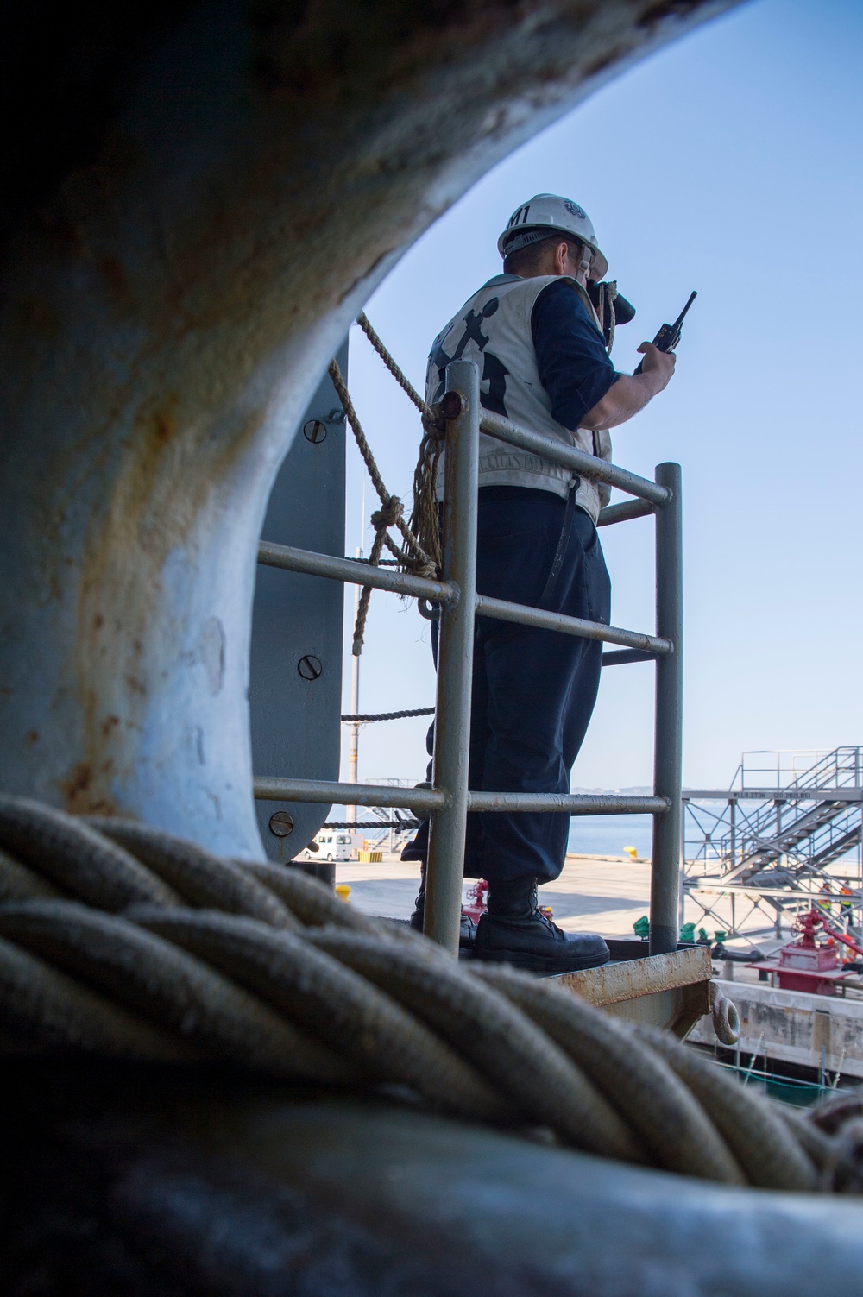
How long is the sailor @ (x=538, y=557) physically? 1.75 m
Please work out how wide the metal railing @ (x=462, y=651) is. 0.91 m
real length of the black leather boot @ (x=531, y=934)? 0.29 m
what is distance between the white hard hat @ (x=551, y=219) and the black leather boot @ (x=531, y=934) 1.74 m
